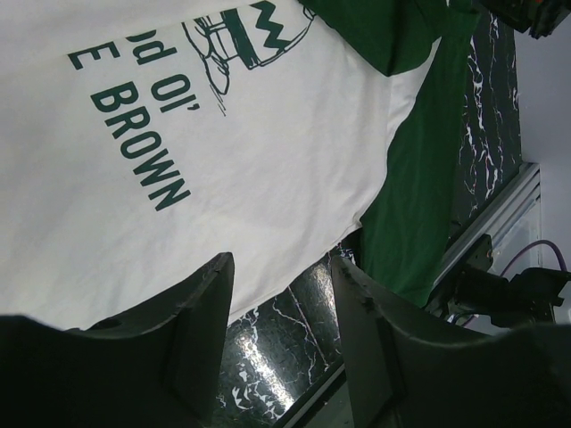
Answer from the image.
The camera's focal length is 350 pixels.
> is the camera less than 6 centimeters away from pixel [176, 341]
no
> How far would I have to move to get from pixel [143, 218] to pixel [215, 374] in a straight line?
~17 centimeters
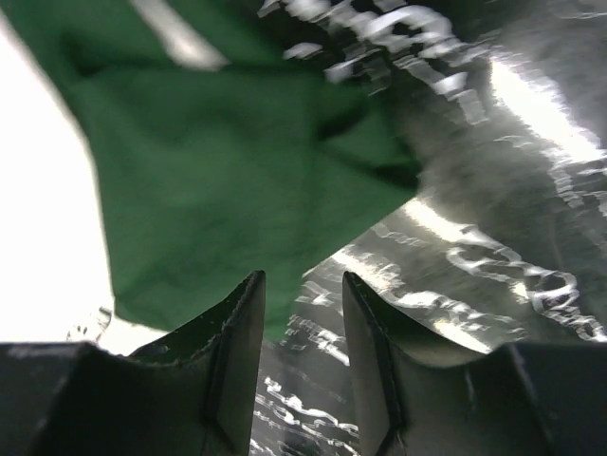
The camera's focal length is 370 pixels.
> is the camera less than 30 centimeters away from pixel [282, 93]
yes
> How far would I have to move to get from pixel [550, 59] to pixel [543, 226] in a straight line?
~8 centimeters
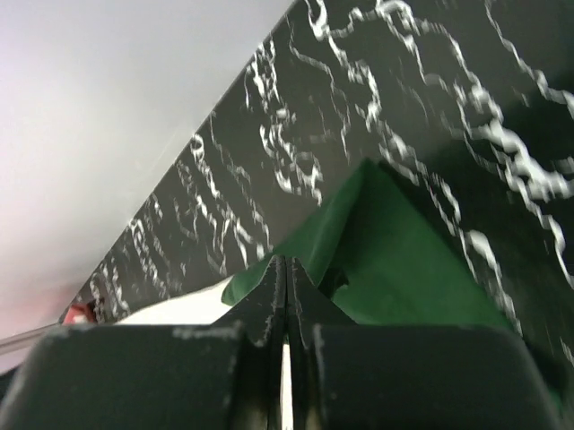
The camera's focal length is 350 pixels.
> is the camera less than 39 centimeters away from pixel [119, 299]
no
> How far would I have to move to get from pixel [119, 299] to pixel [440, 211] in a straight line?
~59 centimeters
